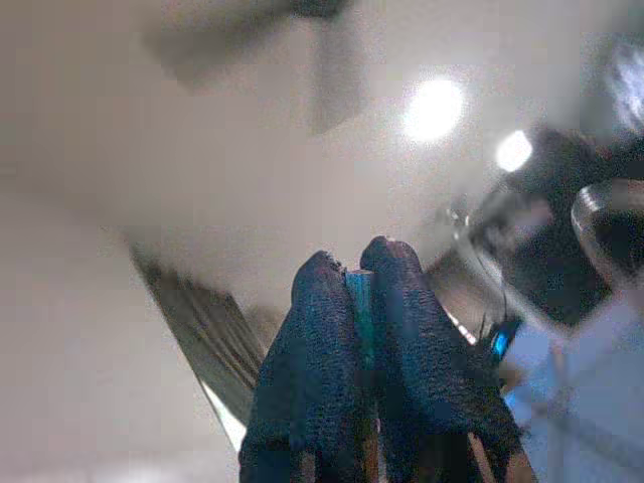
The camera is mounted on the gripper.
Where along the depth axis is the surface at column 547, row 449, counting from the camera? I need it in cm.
Somewhere near 47.4 centimetres.
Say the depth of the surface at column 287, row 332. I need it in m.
Estimated at 0.070 metres.
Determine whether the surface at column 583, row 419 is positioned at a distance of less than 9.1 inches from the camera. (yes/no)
No
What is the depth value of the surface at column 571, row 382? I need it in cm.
48.0 centimetres or so.
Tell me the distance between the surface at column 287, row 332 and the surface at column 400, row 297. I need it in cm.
2.1 centimetres or so.
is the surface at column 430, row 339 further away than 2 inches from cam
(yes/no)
Yes
